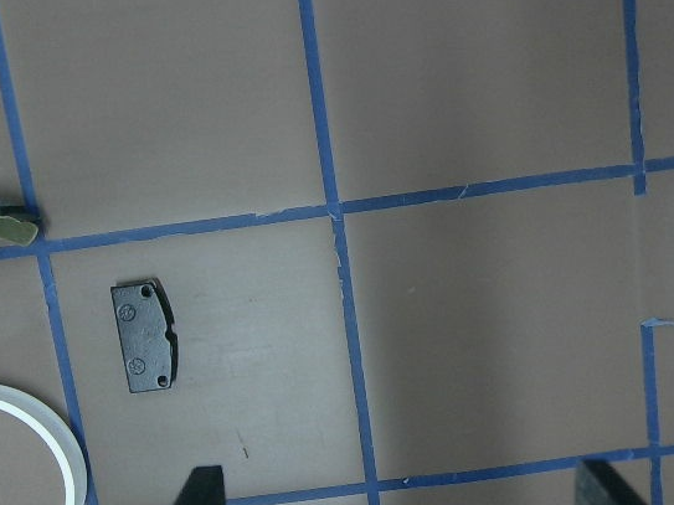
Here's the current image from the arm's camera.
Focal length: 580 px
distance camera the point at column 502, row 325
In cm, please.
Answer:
46.7 cm.
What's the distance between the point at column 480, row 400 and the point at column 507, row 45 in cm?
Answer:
28.4 cm.
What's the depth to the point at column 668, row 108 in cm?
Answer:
44.4 cm.
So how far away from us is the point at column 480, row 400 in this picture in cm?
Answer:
47.4 cm.
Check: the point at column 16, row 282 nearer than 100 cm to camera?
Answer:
Yes.
